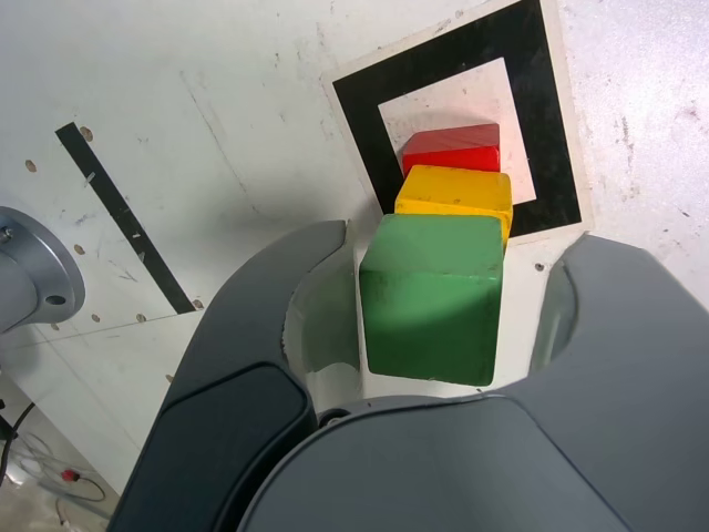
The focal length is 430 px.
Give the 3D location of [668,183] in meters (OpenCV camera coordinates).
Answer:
(0.146, -0.038, 0.198)

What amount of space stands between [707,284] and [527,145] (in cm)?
11.6

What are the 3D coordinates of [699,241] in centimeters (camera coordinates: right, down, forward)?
(16.8, -1.2, 20.7)

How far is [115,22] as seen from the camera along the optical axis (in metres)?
0.23

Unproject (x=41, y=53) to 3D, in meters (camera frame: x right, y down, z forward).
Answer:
(-0.184, -0.126, 0.254)

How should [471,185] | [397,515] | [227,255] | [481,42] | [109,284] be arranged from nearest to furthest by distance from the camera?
1. [397,515]
2. [471,185]
3. [481,42]
4. [227,255]
5. [109,284]

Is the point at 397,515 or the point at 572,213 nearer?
the point at 397,515

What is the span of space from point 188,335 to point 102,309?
0.08m

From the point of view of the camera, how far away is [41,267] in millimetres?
331

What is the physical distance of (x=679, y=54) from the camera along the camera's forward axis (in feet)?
0.57

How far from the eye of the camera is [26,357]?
1.442 feet

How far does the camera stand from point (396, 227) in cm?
13.8

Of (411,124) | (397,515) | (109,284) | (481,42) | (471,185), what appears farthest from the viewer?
(109,284)

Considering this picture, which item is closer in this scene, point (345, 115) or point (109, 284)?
point (345, 115)

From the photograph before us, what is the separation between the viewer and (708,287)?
0.711 ft

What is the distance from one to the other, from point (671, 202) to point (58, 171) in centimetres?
36.9

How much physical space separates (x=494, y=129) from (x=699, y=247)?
0.385 feet

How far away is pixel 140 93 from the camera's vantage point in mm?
249

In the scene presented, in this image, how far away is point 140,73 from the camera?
0.24 meters

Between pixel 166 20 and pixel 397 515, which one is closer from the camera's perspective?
pixel 397 515

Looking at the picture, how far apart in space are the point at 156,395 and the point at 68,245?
0.526 ft

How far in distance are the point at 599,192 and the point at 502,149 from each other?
51 millimetres

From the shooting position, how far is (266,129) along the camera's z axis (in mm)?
239
